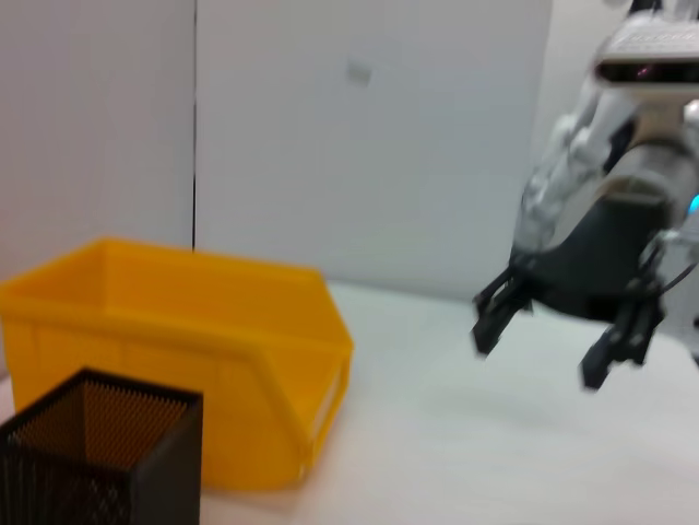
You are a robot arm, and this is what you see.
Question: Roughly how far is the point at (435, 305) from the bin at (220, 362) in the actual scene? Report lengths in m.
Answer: My estimate is 0.432 meters.

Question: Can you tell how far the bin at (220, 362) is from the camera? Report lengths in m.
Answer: Roughly 0.406 meters.

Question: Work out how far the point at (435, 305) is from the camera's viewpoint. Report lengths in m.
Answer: Depth: 0.795 meters.

